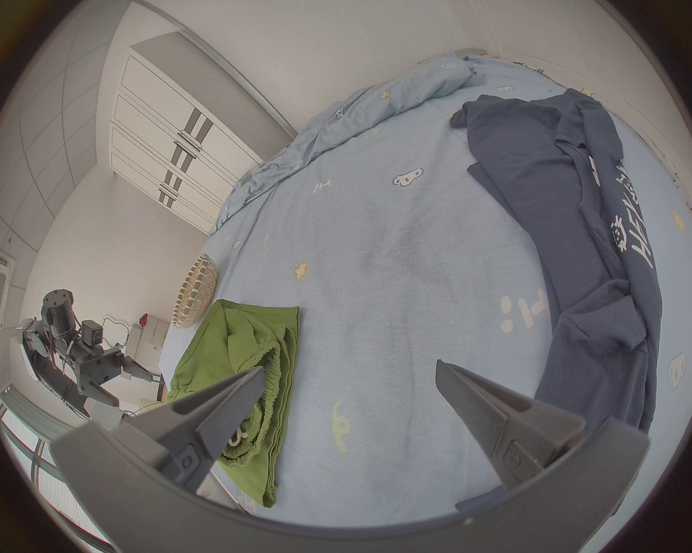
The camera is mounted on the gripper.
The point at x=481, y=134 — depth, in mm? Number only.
211
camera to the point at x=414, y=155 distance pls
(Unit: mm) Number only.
294
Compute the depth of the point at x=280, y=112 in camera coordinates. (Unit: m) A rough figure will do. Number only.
1.22
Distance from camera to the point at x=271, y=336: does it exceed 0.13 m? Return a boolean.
true
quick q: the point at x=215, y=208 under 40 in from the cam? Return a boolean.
false
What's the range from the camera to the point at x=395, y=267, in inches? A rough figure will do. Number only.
8
